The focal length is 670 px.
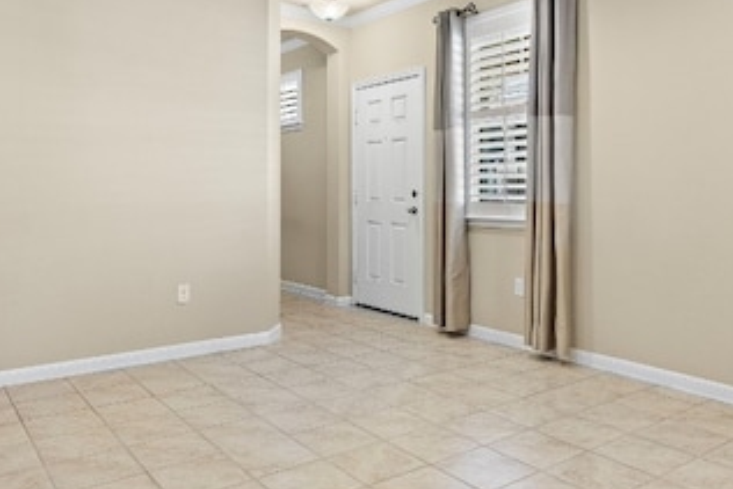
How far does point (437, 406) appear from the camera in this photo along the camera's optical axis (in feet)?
11.5

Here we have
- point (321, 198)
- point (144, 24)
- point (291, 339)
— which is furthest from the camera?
point (321, 198)

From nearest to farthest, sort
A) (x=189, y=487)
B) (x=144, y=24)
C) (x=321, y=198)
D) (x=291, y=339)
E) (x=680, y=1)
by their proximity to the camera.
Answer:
(x=189, y=487) < (x=680, y=1) < (x=144, y=24) < (x=291, y=339) < (x=321, y=198)

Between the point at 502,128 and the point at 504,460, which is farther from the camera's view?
the point at 502,128

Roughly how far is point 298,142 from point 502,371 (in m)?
3.75

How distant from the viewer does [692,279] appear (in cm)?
361

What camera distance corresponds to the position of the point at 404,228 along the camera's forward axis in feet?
18.6

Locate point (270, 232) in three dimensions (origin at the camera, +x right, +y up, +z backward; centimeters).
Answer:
(-68, 10, -484)

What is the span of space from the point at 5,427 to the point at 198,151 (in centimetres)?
200

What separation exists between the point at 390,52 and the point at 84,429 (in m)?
3.82

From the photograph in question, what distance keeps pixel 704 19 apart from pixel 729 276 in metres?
1.38

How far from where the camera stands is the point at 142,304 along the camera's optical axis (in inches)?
171

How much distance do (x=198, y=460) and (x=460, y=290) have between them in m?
2.61

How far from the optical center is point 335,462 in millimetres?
2823

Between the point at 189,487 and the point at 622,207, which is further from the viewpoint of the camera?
the point at 622,207

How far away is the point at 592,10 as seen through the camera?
158 inches

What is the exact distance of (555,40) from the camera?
162 inches

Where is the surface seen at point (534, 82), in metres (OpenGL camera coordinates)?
(1.11, 1.07, -4.29)

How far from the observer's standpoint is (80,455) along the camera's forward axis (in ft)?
9.58

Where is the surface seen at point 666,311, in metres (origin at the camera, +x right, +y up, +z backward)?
(1.70, -0.37, -3.75)

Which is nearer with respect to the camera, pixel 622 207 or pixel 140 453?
pixel 140 453

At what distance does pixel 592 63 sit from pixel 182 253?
9.53 ft

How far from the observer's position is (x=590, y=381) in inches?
154
